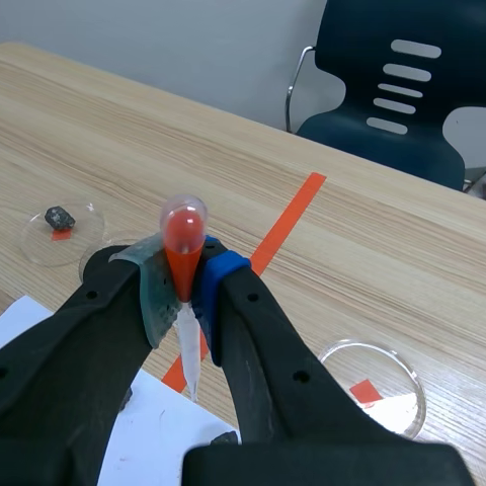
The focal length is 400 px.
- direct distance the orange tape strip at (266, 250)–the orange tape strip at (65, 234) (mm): 222
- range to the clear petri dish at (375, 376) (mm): 335
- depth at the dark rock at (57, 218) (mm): 425
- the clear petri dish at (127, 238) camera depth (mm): 434
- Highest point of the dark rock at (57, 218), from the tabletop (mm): 23
